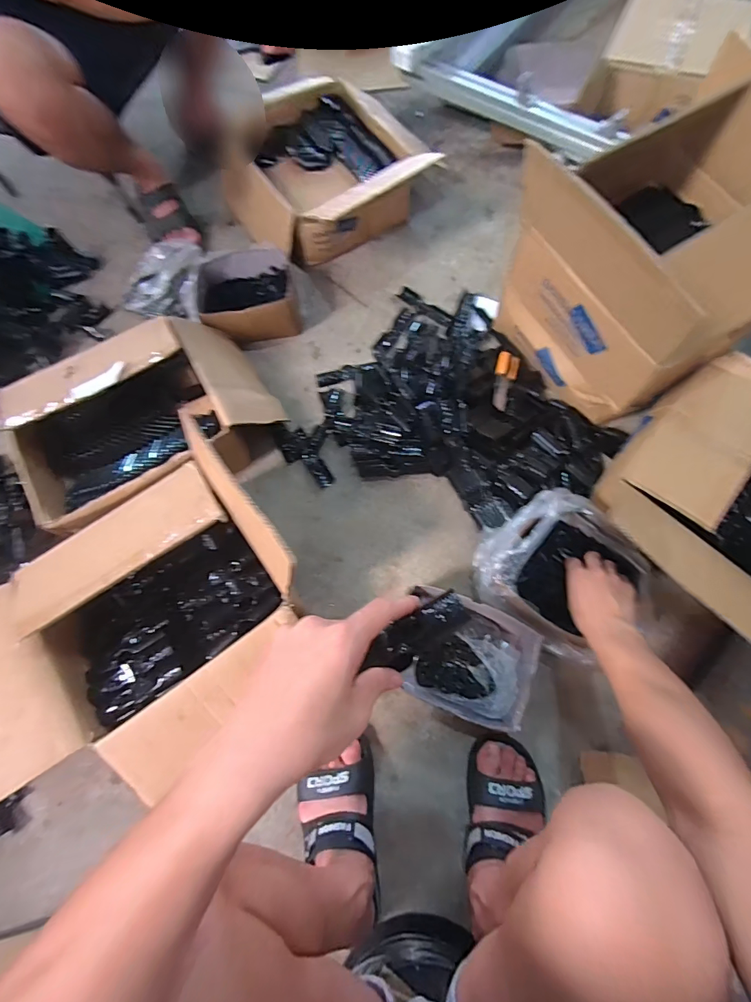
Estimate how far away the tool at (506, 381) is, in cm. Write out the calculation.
Edge pixels: (510, 352), (498, 410)
Real span across the view ≈ 10.9 cm
Span in pixels = √((510 - 498)² + (410 - 352)²) = 59 px
Focal length ≈ 440 px
Depth = focal length × real span / span in pixels = 440 × 10.9 / 59 = 81.3 cm
